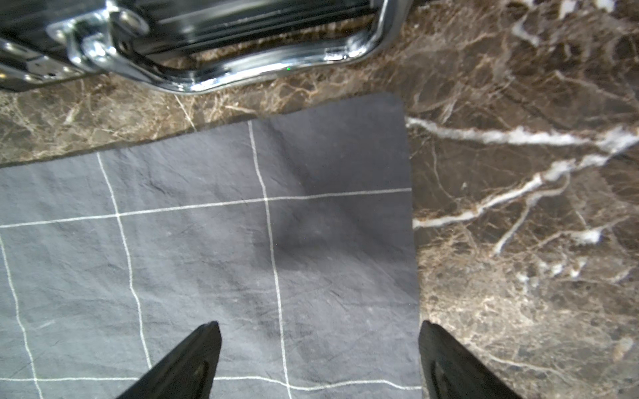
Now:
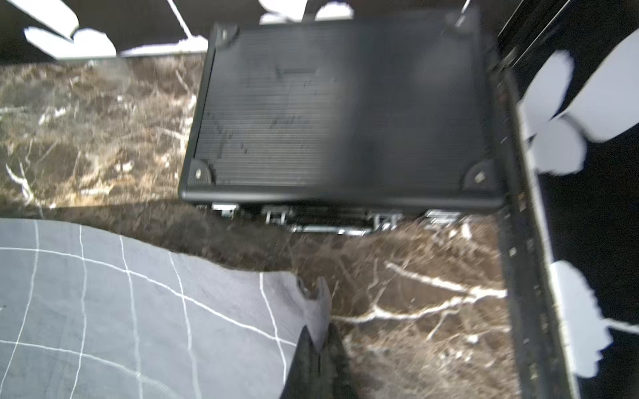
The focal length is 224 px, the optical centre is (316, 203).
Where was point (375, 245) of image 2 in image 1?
[376, 84]
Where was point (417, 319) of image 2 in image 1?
[473, 220]
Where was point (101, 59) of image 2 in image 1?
out of view
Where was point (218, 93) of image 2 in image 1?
out of view
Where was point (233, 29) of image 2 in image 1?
out of view
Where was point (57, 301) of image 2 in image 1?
out of view
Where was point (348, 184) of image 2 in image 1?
out of view
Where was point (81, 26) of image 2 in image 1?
out of view
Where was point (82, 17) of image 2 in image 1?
out of view
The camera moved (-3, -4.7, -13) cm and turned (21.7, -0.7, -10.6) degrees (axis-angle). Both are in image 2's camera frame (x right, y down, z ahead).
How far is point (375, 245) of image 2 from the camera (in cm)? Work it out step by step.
In image 1: (376, 84)
Lens distortion: small, but non-square pixels can throw off triangulation
Estimated depth ≈ 25.0 cm
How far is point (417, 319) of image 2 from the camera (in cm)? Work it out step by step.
In image 1: (473, 220)
Lens distortion: small, but non-square pixels can throw off triangulation
Estimated depth ≈ 22.7 cm
